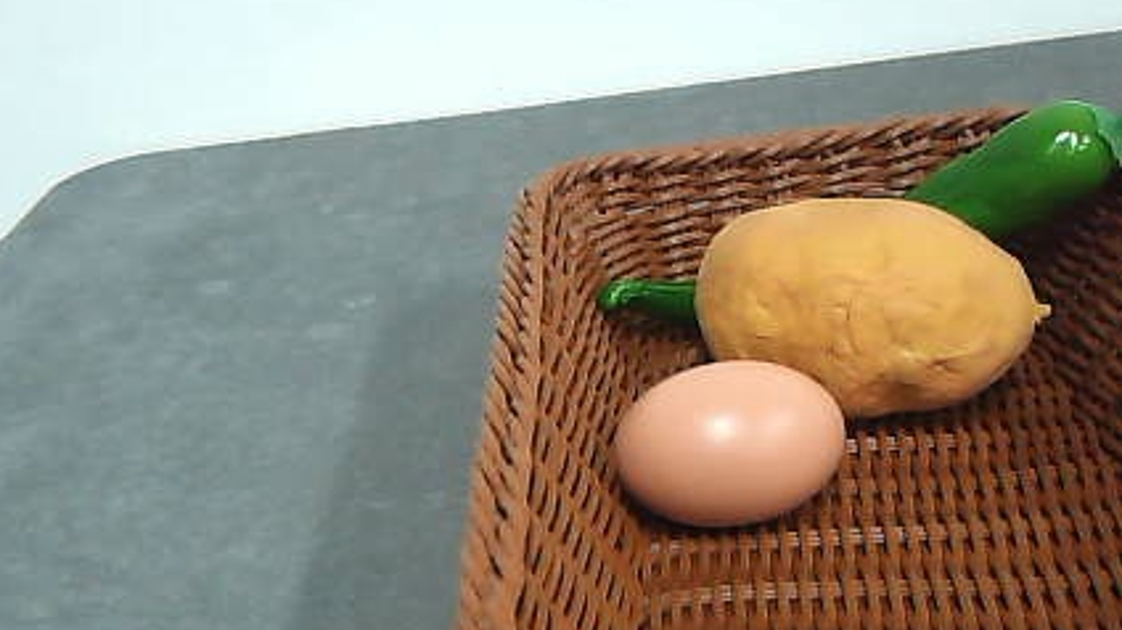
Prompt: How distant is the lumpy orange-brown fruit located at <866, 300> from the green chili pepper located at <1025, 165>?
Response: Between the green chili pepper and the lumpy orange-brown fruit located at <866, 300>, the distance is 8.7cm.

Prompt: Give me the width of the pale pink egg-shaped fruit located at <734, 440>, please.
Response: Width-wise, the pale pink egg-shaped fruit located at <734, 440> comes in at 6.0cm.

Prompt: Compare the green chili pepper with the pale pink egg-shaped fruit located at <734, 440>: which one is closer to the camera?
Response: Checking the green chili pepper against the pale pink egg-shaped fruit located at <734, 440>, the one with less depth is the pale pink egg-shaped fruit.

